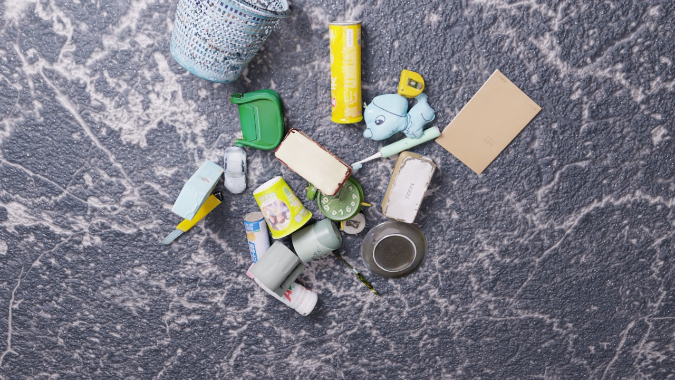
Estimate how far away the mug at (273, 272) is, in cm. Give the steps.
Endpoints: (292, 251), (263, 284)
Actual span ≈ 11.1 cm
Span in the image = sqrt((292 - 263)^2 + (284 - 251)^2) = 44 px
Focal length ≈ 480 px
Distance from the camera = focal length * actual span / span in the image = 480 * 11.1 / 44 = 121.1 cm
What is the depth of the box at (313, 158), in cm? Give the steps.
Endpoints: (282, 139), (343, 185)
Actual span ≈ 17.3 cm
Span in the image = sqrt((343 - 282)^2 + (185 - 139)^2) = 76 px
Distance from the camera = focal length * actual span / span in the image = 480 * 17.3 / 76 = 109.3 cm
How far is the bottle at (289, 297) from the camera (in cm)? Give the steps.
Endpoints: (247, 270), (314, 307)
Actual span ≈ 20.3 cm
Span in the image = sqrt((314 - 247)^2 + (307 - 270)^2) = 77 px
Distance from the camera = focal length * actual span / span in the image = 480 * 20.3 / 77 = 126.5 cm
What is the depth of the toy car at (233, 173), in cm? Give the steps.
Endpoints: (235, 146), (235, 194)
Actual span ≈ 11.5 cm
Span in the image = 194 - 146 = 48 px
Distance from the camera = focal length * actual span / span in the image = 480 * 11.5 / 48 = 115.0 cm
